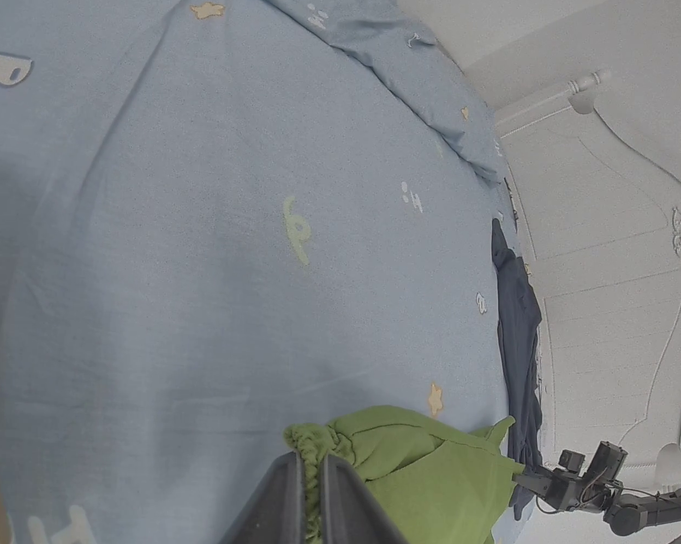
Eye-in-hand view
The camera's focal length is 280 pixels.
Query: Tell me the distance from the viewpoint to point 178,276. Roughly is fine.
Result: 5 inches
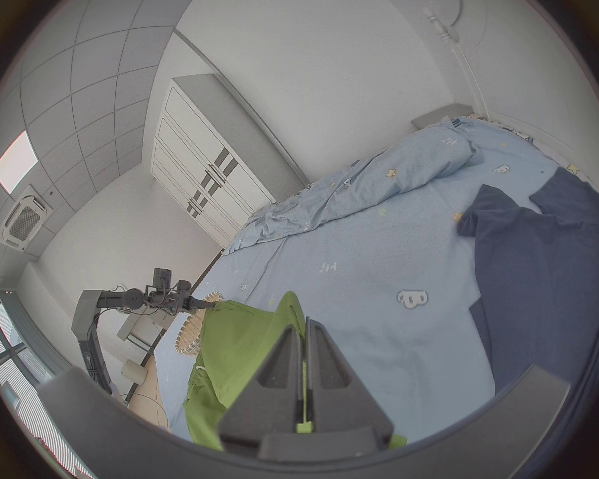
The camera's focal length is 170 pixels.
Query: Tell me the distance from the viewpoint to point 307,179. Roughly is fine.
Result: 67 inches
